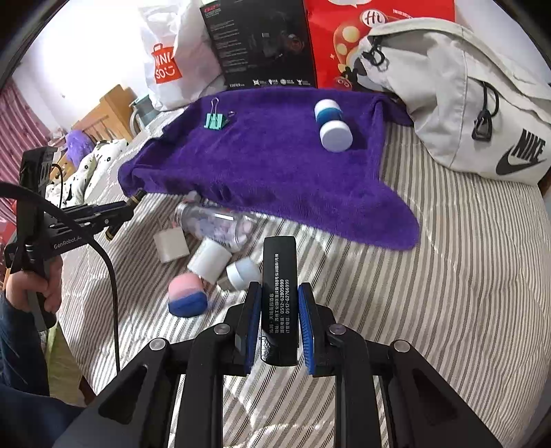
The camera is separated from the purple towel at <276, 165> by 0.234 meters.
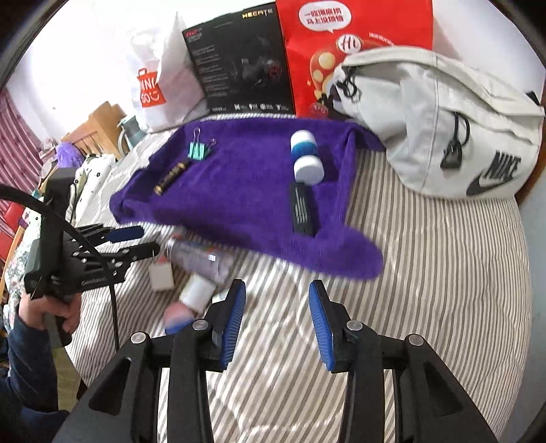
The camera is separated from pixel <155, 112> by 0.378 meters.
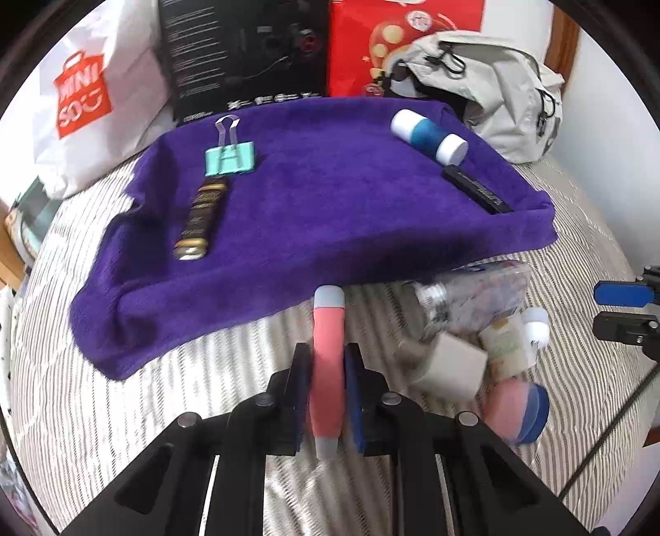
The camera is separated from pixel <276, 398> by 0.080 meters.
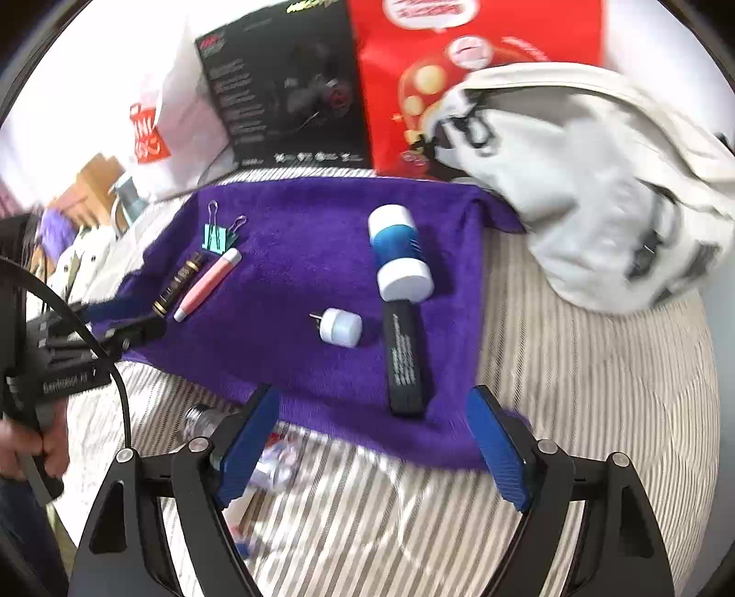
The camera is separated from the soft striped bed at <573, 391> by 0.160 meters.
